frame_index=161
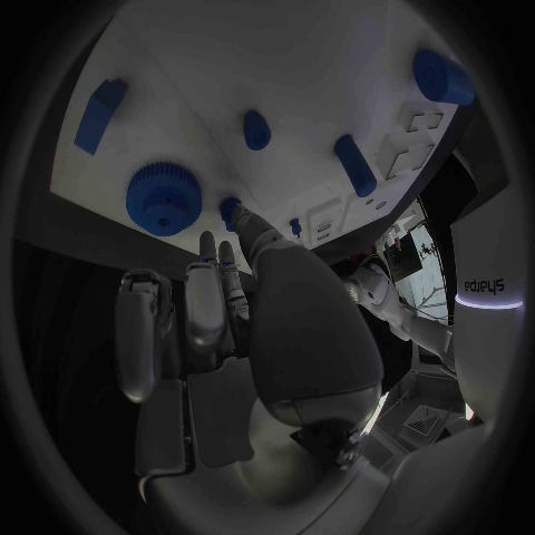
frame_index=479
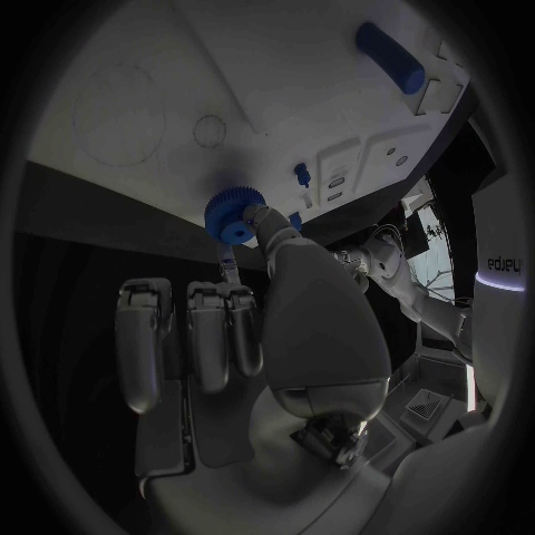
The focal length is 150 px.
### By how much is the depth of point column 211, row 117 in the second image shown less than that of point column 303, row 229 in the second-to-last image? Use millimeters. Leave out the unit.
166

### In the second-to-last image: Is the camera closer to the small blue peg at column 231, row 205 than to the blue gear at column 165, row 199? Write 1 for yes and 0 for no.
0

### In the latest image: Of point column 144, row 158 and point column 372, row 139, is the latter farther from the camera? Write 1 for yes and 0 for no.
1

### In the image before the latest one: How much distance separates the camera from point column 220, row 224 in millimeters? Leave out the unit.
163

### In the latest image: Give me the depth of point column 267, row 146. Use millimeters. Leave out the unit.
113

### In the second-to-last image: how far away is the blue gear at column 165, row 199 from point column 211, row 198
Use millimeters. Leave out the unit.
46

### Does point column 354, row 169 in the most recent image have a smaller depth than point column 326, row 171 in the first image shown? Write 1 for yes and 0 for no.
0

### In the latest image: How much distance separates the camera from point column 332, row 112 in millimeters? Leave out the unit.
90

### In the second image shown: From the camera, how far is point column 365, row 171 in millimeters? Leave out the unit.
164

